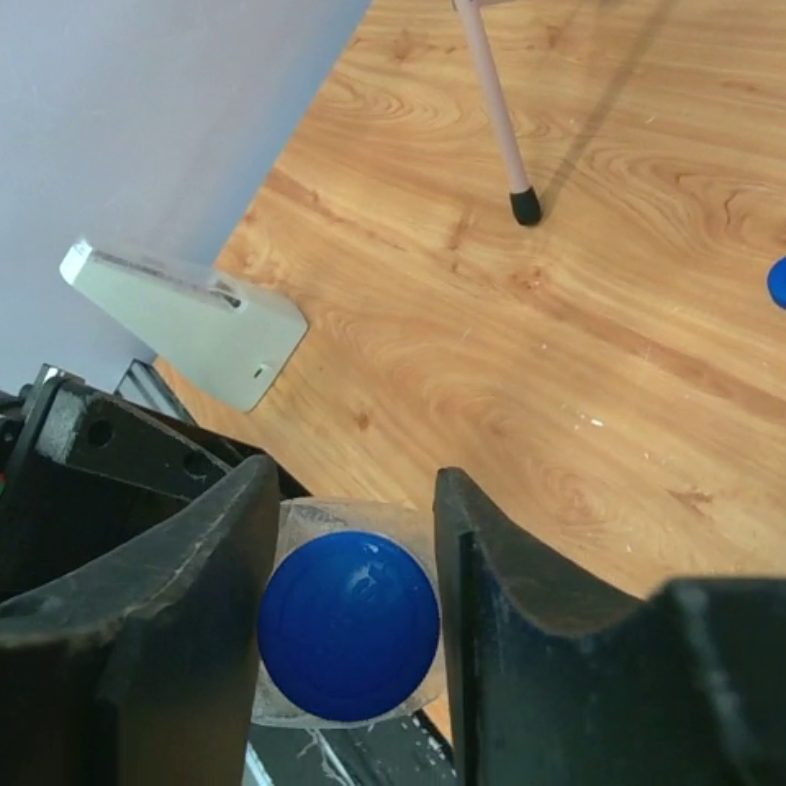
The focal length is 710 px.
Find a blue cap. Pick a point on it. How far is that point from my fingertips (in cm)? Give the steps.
Where the fingertips would meet: pixel (354, 474), depth ≈ 14.9 cm
Blue cap: pixel (347, 606), depth ≈ 10.6 cm
Forward = object depth − fingertip depth = 10.6 − 14.9 = -4.3 cm
Right of the fingertips ≈ 0.1 cm
Down from the fingertips ≈ 1.5 cm
Distance = √(forward² + right² + down²) = √((-4.3)² + 0.1² + 1.5²) = 4.6 cm
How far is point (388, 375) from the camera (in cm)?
56.3
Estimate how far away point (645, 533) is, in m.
0.391
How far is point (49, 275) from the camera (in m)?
0.735
